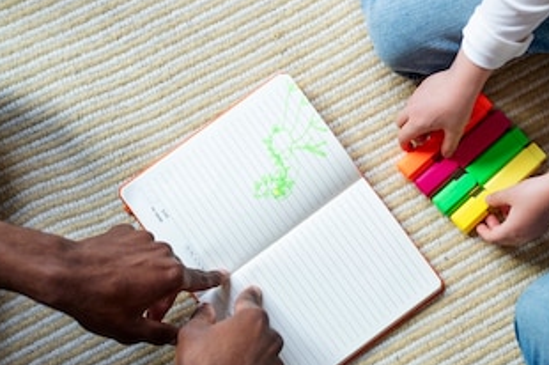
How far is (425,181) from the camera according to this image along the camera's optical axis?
96 centimetres

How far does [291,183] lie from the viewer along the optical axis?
965mm

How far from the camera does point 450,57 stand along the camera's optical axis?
3.16 feet

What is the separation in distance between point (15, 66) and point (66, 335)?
30 cm

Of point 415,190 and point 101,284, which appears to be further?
point 415,190

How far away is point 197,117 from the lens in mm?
1009

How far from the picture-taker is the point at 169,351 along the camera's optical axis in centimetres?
97

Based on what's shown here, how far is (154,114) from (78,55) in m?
0.11

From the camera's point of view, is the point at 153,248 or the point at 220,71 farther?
the point at 220,71

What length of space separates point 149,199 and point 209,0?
229 mm

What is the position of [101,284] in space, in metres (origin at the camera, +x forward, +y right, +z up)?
(0.82, -0.15, -0.09)

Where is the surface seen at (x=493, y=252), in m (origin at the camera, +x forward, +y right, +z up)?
(0.96, 0.23, -0.07)

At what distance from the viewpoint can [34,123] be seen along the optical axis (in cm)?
102

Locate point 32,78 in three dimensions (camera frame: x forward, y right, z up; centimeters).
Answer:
(103, -26, 11)

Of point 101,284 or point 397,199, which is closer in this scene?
point 101,284

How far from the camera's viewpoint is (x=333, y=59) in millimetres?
1007

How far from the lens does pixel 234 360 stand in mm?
825

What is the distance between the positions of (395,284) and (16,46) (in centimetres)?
48

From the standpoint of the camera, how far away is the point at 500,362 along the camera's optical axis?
944 millimetres

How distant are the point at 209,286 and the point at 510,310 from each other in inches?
12.6

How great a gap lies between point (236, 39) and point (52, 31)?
201 millimetres
